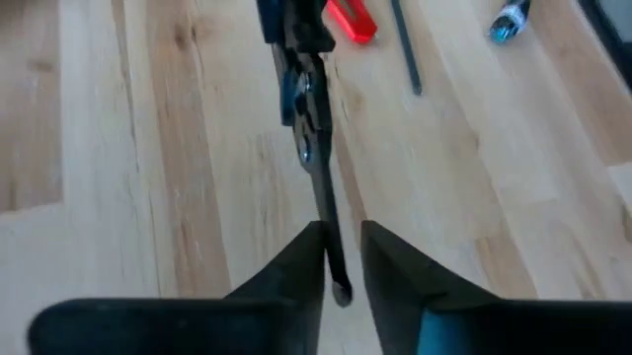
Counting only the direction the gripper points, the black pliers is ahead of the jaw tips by 1.2 cm.
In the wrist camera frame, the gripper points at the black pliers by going up.
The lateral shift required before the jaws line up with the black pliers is 1.6 cm to the left.
